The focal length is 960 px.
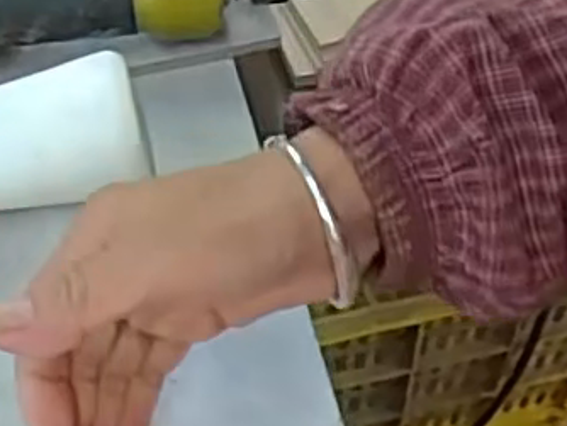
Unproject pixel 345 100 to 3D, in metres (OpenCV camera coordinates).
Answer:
(0.019, -0.035, 0.299)

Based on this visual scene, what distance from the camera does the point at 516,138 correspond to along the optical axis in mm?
295

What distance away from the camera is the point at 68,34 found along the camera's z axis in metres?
0.46

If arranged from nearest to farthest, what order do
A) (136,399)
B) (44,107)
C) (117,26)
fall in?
1. (136,399)
2. (44,107)
3. (117,26)

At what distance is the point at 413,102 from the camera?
0.963ft

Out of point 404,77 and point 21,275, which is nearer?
point 404,77

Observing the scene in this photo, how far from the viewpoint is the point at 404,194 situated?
296mm

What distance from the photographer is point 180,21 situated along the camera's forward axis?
1.529 ft

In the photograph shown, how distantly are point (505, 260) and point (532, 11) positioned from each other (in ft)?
0.26

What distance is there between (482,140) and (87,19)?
23.7 cm

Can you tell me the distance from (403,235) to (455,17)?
6.8 centimetres

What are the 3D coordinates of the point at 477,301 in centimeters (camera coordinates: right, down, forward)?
(6.2, 2.8, 32.2)

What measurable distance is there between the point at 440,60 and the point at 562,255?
7.3cm

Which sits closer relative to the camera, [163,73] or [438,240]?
[438,240]

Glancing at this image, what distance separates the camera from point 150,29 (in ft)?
1.54

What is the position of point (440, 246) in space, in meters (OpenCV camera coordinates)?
(0.049, 0.010, 0.309)

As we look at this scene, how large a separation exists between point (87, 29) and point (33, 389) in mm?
216

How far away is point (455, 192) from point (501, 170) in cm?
1.5

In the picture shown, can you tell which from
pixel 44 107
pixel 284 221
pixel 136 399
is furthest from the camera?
pixel 44 107

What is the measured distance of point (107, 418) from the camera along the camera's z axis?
1.080ft

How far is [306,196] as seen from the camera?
286 millimetres

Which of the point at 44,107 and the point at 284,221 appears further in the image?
the point at 44,107

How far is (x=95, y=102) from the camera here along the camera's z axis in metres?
0.39
